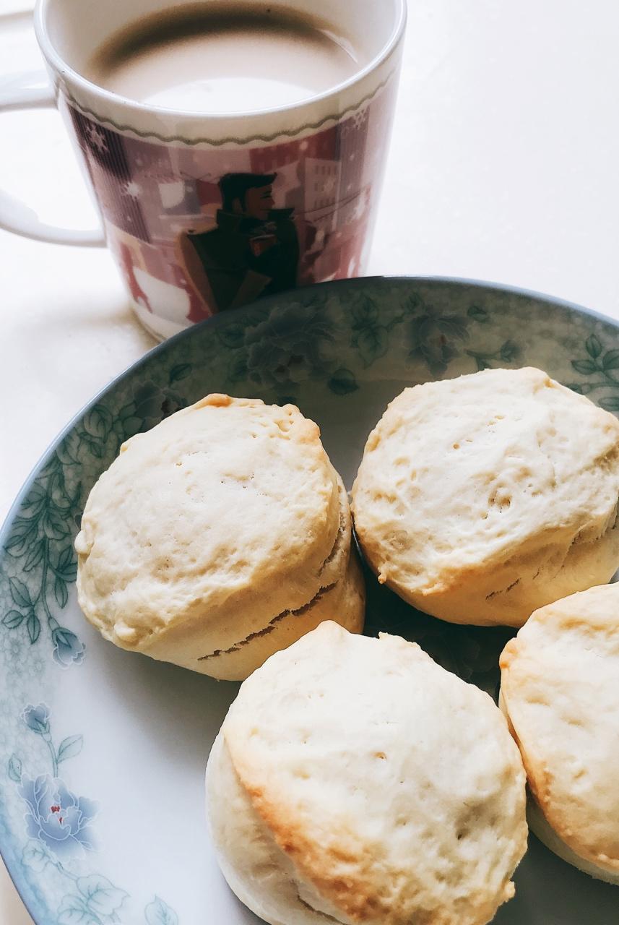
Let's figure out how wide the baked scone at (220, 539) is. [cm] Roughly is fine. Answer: 6
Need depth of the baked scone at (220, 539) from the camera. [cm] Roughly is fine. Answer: 30
